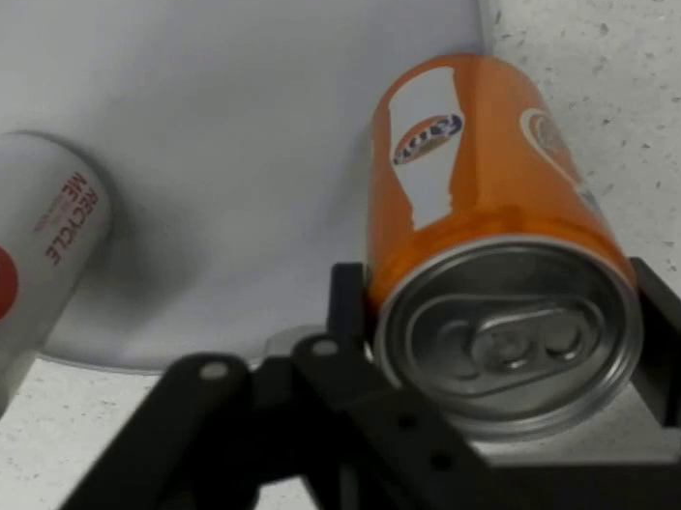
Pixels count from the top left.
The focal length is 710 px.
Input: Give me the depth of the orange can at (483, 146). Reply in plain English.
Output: Seen from the camera, the orange can at (483, 146) lies at a depth of 6.5in.
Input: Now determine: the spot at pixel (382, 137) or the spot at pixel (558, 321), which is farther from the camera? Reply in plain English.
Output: Of the spot at pixel (382, 137) and the spot at pixel (558, 321), the more distant from the viewpoint is the spot at pixel (382, 137).
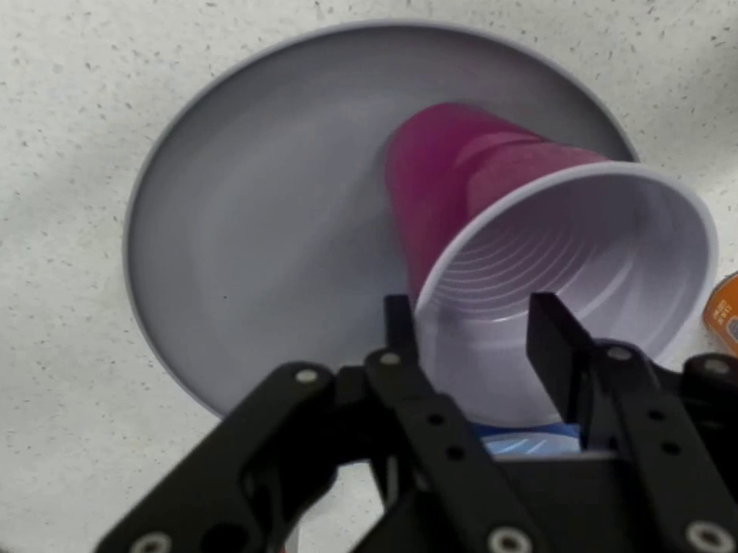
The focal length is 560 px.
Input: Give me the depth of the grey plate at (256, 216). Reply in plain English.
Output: Seen from the camera, the grey plate at (256, 216) lies at a depth of 10.9in.
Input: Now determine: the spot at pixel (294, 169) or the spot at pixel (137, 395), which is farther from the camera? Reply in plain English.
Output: Of the spot at pixel (294, 169) and the spot at pixel (137, 395), the more distant from the viewpoint is the spot at pixel (137, 395).
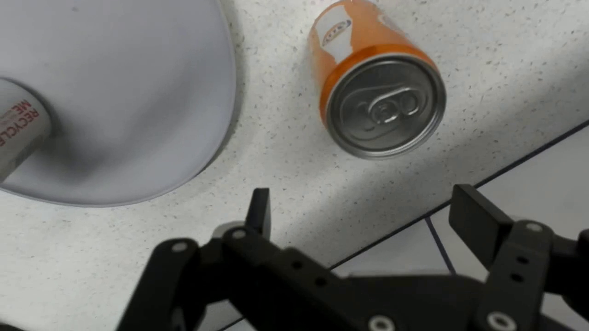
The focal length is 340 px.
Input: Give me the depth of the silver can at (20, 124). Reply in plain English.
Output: Seen from the camera, the silver can at (20, 124) lies at a depth of 8.8in.
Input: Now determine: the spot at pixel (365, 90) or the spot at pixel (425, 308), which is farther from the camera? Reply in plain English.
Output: Of the spot at pixel (365, 90) and the spot at pixel (425, 308), the more distant from the viewpoint is the spot at pixel (365, 90).
